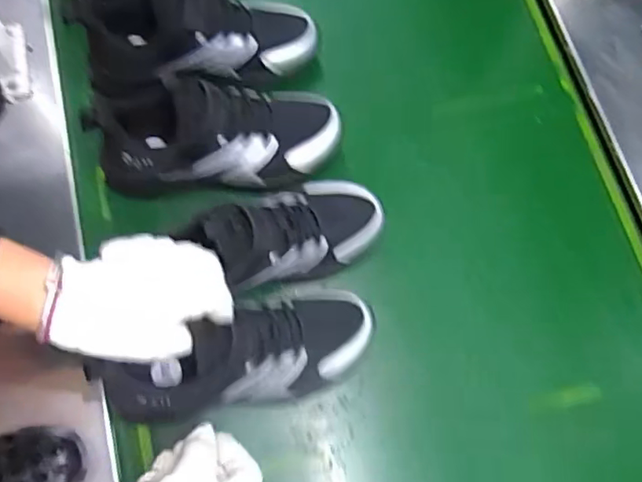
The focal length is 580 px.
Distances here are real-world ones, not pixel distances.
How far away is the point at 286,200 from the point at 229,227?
3.35 inches

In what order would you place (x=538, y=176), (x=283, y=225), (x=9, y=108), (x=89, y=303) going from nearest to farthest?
(x=89, y=303) → (x=283, y=225) → (x=9, y=108) → (x=538, y=176)

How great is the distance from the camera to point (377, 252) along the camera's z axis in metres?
0.711

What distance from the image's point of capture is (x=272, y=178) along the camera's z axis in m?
0.598

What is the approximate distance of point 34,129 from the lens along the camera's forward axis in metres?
0.625

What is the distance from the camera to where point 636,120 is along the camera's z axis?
2.259 feet

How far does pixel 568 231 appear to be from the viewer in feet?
2.151

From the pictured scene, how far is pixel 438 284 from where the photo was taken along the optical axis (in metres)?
0.703

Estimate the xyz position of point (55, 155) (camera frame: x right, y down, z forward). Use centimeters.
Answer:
(-30.9, -9.9, 64.8)

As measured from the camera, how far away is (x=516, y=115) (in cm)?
68.9

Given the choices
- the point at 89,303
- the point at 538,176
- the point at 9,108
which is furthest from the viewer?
the point at 538,176

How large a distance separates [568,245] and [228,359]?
1.336 feet

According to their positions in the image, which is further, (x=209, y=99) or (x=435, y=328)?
(x=435, y=328)

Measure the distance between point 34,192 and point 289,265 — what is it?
344 mm

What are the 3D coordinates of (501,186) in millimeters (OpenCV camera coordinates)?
(200, -60, 669)

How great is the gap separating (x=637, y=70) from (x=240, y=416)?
0.600 meters

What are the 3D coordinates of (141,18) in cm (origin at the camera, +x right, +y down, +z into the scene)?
(-18.1, -22.1, 56.6)

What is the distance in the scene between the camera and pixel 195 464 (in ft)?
1.387

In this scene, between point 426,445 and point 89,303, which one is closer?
point 89,303

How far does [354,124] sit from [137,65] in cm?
25.0

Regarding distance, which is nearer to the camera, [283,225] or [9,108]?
[283,225]

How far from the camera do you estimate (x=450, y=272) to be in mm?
698

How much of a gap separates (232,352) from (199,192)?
0.210 meters
